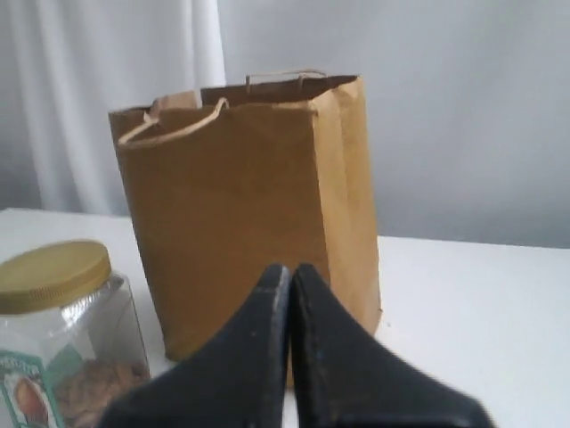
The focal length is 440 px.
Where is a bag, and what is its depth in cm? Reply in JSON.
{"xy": [249, 204], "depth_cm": 36.0}
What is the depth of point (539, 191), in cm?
69.1
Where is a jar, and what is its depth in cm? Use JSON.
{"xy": [62, 329], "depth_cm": 33.9}
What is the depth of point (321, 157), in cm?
32.3
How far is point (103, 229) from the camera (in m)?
0.910
